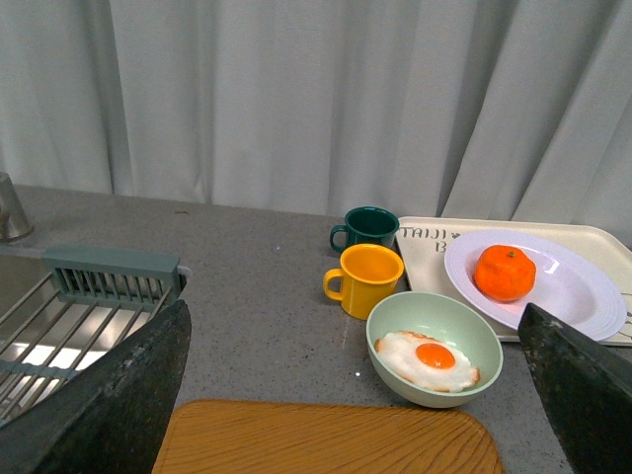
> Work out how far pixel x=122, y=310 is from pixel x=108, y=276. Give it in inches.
2.3in
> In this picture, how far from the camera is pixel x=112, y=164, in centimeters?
71.3cm
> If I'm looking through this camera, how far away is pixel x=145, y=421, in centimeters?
7.8cm
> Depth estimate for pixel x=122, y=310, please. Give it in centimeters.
56.1cm
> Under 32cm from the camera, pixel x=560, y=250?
no
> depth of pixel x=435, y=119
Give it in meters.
0.589m
